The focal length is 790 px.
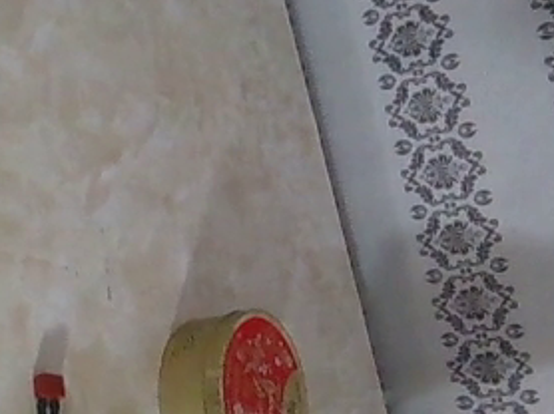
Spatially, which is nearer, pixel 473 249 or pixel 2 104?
pixel 2 104

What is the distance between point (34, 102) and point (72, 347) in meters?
0.122

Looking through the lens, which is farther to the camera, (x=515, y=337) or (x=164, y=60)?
(x=515, y=337)

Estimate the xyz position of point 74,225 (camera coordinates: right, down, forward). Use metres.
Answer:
(-0.101, 0.009, 0.385)

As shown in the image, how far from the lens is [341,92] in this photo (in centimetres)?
75.6

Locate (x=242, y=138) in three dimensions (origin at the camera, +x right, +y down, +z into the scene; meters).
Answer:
(-0.026, -0.048, 0.565)

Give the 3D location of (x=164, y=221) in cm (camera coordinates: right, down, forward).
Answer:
(-6.6, 0.9, 45.6)

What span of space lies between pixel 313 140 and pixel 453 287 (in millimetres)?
189

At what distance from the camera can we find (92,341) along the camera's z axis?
0.376 metres

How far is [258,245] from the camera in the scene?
21.62 inches

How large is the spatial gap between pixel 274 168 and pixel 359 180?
0.178 metres

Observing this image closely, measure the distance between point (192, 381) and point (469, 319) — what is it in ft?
1.272

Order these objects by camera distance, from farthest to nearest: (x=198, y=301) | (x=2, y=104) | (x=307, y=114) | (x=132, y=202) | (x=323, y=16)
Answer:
(x=323, y=16) > (x=307, y=114) > (x=198, y=301) > (x=132, y=202) > (x=2, y=104)

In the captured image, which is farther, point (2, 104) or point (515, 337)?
point (515, 337)

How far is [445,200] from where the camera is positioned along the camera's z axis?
72.8 cm

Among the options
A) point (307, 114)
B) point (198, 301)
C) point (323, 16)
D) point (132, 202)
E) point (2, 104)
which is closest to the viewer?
point (2, 104)

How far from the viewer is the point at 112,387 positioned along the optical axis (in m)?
0.382

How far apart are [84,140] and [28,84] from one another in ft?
0.145

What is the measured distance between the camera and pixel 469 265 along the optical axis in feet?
2.381

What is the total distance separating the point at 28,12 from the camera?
0.389 meters

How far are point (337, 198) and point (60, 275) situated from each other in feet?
1.420

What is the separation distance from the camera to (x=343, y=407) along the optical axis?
616mm

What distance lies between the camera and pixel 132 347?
403mm
